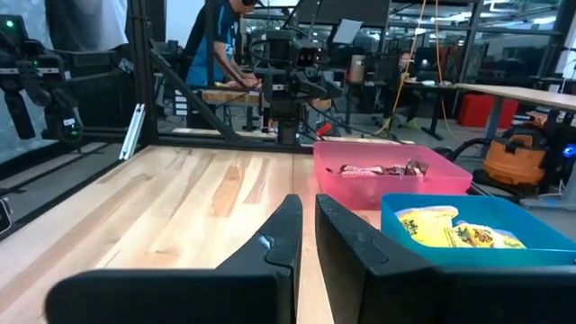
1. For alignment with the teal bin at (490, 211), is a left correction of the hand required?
No.
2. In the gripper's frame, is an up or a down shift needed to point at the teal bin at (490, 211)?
The gripper should go down.
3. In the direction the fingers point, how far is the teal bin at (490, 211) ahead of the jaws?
That'd be 26.7 centimetres.
